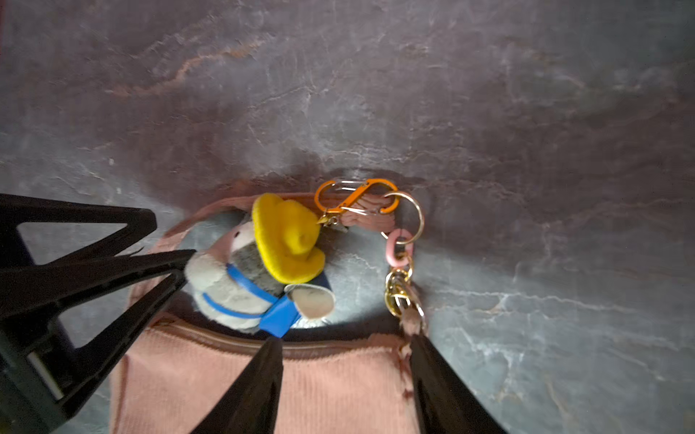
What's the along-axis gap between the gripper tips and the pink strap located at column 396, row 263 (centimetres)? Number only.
6.3
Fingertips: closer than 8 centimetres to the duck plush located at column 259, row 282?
yes
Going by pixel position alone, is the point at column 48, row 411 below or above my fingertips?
below
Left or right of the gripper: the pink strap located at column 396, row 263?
right
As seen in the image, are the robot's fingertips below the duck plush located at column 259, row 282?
yes
